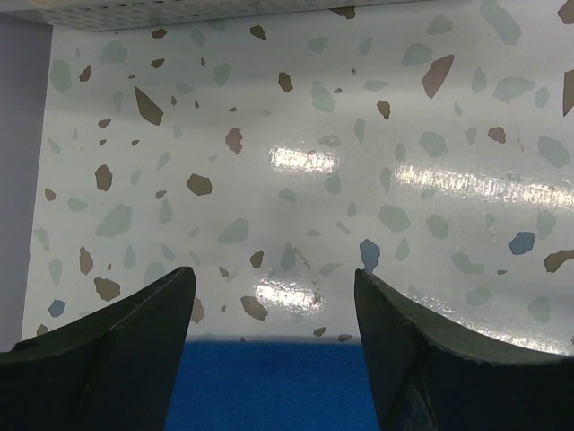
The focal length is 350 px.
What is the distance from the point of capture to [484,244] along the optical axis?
209mm

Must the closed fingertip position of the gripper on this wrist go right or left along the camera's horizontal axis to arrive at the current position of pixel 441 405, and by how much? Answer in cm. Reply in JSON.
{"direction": "right", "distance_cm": 3.7}

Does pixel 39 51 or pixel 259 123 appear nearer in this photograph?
pixel 259 123

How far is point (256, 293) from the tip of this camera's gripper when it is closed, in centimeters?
9.4

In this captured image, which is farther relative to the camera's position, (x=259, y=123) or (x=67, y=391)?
(x=259, y=123)

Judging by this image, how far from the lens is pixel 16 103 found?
0.846ft

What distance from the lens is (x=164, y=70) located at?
243mm

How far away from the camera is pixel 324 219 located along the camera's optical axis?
0.743ft

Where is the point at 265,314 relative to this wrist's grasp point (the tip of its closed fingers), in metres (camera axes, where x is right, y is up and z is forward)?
(-0.011, -0.041, 0.088)

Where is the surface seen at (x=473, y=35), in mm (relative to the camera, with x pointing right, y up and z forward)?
(107, 108, 205)

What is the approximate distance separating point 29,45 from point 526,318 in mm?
388

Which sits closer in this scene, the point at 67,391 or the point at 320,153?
the point at 67,391

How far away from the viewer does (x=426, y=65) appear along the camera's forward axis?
0.21 m

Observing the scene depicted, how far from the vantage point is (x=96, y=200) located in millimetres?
257

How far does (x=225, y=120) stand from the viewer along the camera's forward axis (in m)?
0.24

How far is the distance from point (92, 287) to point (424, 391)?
0.849ft

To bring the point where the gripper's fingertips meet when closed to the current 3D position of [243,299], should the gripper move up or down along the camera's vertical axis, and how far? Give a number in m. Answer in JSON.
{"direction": "down", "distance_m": 0.031}

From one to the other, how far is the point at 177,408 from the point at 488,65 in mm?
304

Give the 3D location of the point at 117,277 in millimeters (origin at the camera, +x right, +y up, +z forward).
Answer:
(-130, -44, 257)

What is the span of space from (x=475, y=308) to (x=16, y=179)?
0.34m

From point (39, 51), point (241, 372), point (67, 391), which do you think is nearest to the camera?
point (67, 391)

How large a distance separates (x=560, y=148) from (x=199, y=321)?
0.826ft

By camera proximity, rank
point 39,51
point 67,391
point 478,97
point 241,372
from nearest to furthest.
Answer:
1. point 67,391
2. point 478,97
3. point 241,372
4. point 39,51

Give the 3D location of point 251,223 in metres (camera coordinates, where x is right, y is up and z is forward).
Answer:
(-0.028, -0.003, 0.236)

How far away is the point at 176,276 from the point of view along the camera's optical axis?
5.09 inches

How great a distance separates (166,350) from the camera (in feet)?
0.37
